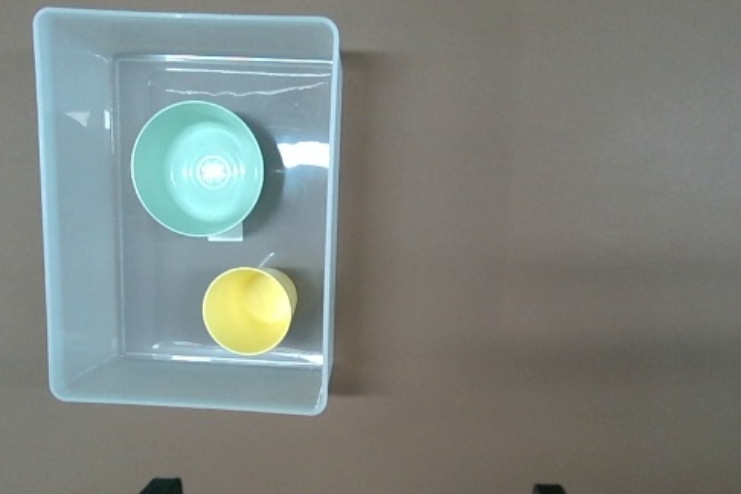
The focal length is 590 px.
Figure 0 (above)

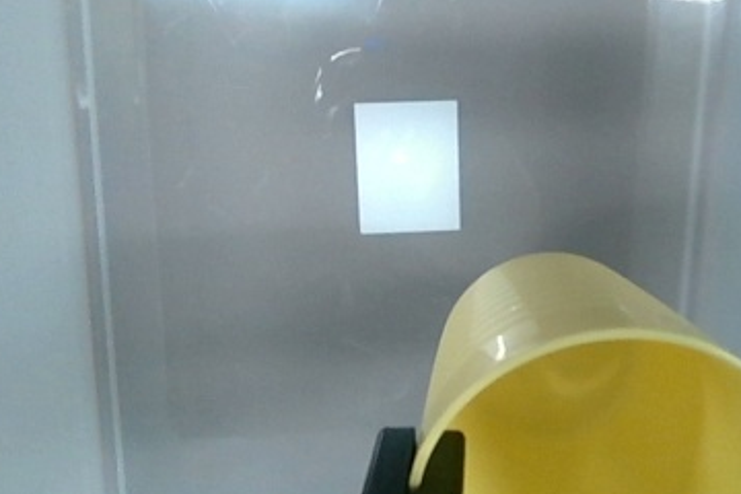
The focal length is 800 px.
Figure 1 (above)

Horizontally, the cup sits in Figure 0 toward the left.
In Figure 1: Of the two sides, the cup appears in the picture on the right.
